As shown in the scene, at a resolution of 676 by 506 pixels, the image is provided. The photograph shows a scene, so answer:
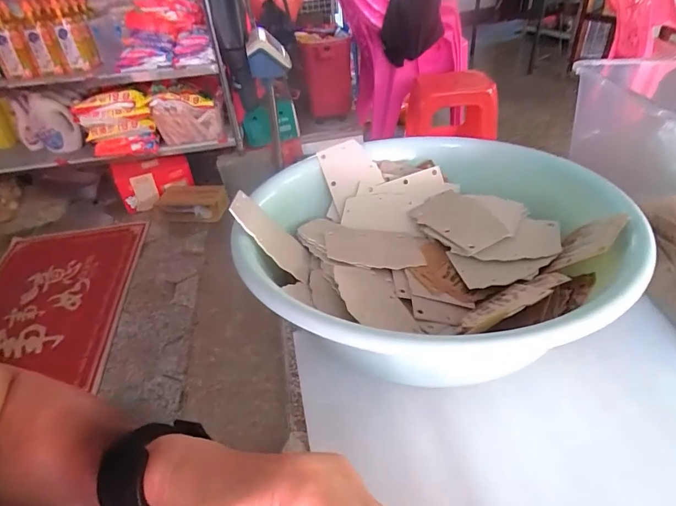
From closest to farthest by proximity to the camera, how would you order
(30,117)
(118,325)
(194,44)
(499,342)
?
(499,342) < (118,325) < (194,44) < (30,117)

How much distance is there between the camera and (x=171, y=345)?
137.5 cm

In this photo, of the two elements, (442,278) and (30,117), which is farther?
(30,117)

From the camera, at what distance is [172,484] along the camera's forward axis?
0.700 feet

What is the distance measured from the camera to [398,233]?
0.402 metres

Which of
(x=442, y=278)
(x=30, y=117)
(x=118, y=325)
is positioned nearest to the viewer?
(x=442, y=278)

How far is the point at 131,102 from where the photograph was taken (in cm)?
178.3

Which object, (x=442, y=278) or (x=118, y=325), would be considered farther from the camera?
(x=118, y=325)

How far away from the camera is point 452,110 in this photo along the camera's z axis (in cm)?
178.8

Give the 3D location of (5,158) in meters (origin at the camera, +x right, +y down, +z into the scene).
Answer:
(-1.776, -0.504, 2.205)

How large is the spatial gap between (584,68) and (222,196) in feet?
5.978

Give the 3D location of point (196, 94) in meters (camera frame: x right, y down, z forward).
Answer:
(-0.639, -0.716, 1.861)

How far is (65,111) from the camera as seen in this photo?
1.954 meters

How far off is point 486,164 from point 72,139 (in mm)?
2180

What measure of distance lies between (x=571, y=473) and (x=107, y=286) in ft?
5.678

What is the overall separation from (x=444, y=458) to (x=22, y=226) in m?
2.445

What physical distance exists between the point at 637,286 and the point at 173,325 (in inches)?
55.55

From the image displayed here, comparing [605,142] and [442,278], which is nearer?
[442,278]

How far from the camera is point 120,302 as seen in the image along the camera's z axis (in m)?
1.573

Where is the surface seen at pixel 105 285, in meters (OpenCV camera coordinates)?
(-0.916, 0.129, 1.627)

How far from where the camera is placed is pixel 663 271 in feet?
1.083

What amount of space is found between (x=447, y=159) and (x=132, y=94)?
1.782 m

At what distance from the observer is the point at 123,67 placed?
1953 mm
